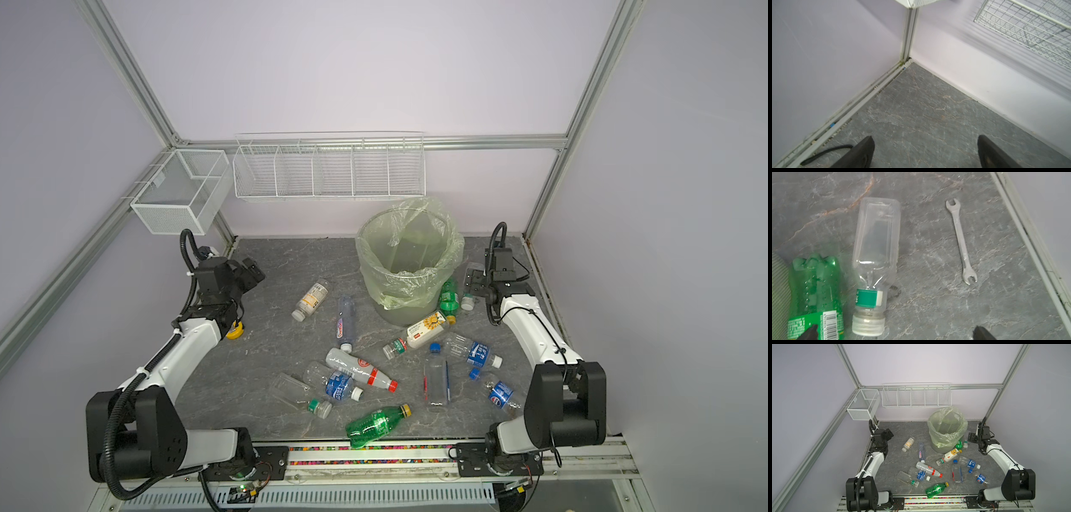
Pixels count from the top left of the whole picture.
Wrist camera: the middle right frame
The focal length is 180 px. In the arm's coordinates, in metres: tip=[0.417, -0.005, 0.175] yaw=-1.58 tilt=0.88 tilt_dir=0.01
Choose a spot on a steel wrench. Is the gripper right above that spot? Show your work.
Steel wrench: at (961, 242)
Spot straight below the gripper: (897, 325)
Offset right in the image ≈ 0.105 m
Offset up in the image ≈ 0.112 m
Image right, in the arm's axes = (cos(yaw), sin(yaw)) = (cos(-1.58), sin(-1.58)) = (-0.009, -1.000)
Image up, in the arm's axes = (-sin(yaw), cos(yaw)) = (1.000, -0.009)
Move = offset right × image right + offset up × image up = 0.105 × (-0.009, -1.000) + 0.112 × (1.000, -0.009) = (0.111, -0.106) m
New position = tip + move = (0.417, -0.005) + (0.111, -0.106) = (0.528, -0.111) m
Distance to move = √(0.111² + (-0.106)²) = 0.153 m
Lined up (within 0.02 m)? 0.153 ≥ 0.02, so no
